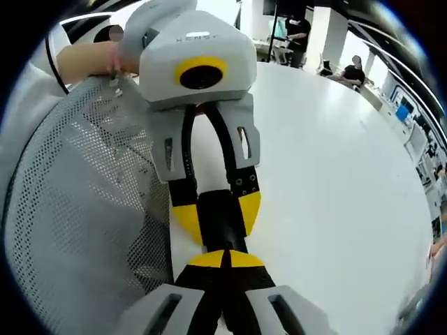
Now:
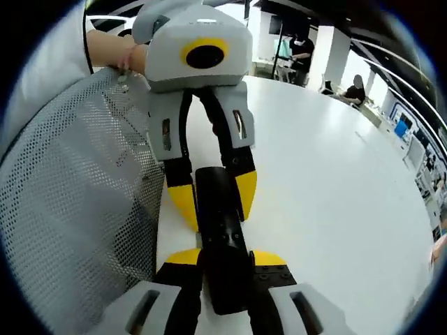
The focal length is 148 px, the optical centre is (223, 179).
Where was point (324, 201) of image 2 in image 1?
[326, 204]
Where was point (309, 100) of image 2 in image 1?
[309, 86]
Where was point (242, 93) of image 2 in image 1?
[247, 108]
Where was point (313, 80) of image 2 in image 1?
[311, 60]
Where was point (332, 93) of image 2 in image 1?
[331, 73]
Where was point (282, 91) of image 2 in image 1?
[280, 76]
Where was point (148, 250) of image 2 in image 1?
[162, 263]
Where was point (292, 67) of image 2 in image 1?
[288, 47]
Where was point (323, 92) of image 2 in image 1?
[321, 72]
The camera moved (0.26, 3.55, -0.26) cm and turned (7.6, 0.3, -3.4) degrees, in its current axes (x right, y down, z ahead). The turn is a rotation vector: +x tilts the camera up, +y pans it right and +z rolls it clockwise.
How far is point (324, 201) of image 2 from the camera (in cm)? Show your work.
Same point in image 1: (326, 204)
Lens distortion: too large to triangulate
Depth ≈ 16.6 cm
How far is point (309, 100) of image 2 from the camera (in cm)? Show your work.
Same point in image 1: (309, 86)
Lens distortion: too large to triangulate
Depth ≈ 45.2 cm
